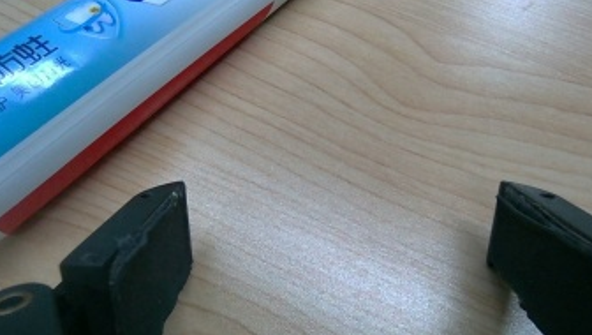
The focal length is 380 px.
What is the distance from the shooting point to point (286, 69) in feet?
0.456

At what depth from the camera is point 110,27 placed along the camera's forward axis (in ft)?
0.347

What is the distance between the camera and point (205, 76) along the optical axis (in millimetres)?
139

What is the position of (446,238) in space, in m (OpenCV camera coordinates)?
(0.042, 0.020, 0.105)

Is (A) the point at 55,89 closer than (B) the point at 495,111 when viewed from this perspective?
Yes

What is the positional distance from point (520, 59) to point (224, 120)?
0.357 ft

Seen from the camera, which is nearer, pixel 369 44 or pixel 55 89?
pixel 55 89

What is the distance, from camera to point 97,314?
0.059 metres

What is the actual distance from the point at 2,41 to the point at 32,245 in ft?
0.180

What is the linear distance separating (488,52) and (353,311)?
0.107 m

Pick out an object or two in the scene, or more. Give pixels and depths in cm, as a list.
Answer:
- tube (66, 83): 9.8 cm

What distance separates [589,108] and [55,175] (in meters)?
0.166

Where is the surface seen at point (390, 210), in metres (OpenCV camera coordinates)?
(0.028, 0.013, 0.110)

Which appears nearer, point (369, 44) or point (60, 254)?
point (60, 254)

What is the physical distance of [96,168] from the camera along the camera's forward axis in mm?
121

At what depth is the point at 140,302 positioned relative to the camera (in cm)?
6.6

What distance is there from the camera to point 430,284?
0.099 m

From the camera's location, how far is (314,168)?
118mm
